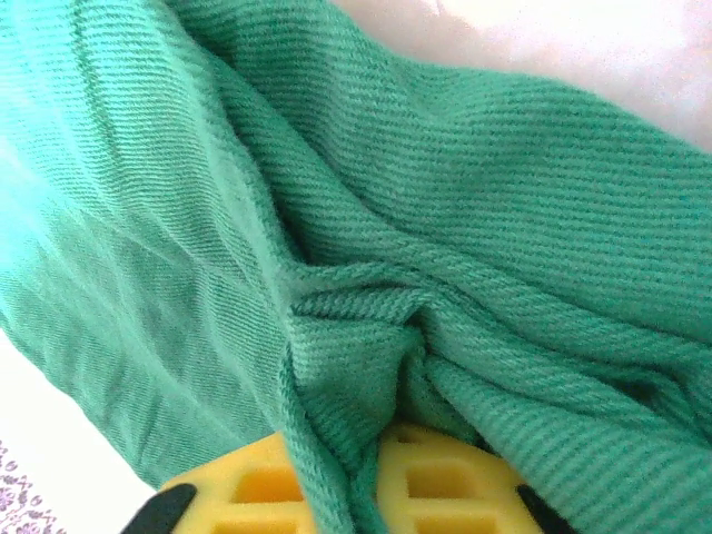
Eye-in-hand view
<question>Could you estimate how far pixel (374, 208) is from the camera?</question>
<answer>About 7.7 cm from the camera.</answer>
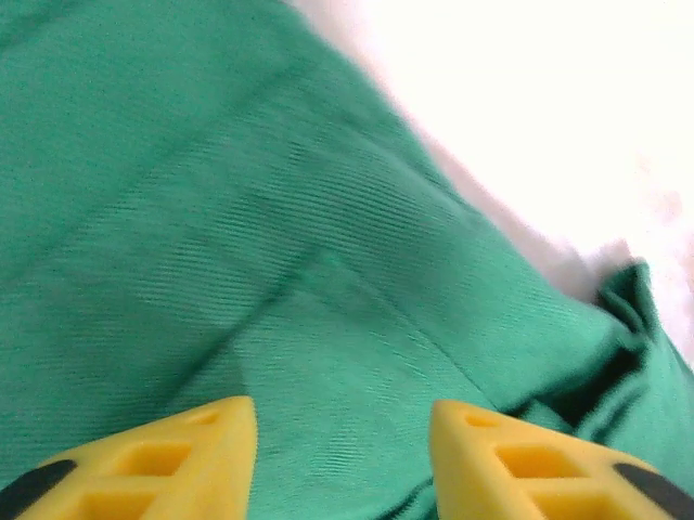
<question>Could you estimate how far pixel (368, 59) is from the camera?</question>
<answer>About 14.1 cm from the camera.</answer>
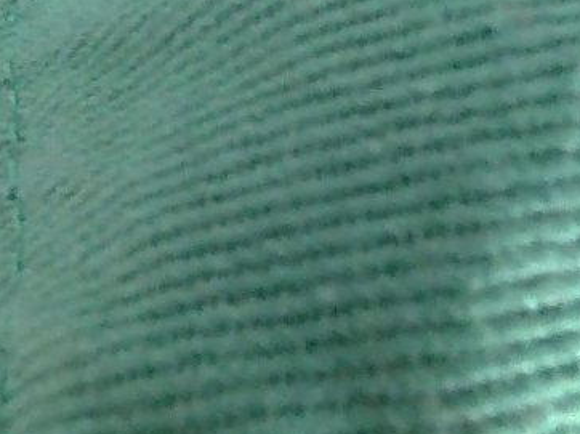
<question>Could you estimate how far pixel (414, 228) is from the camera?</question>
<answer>About 5.1 cm from the camera.</answer>
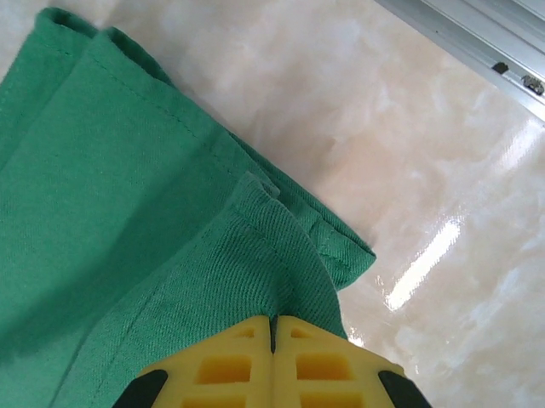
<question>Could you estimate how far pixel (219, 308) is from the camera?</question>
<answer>About 11.1 cm from the camera.</answer>
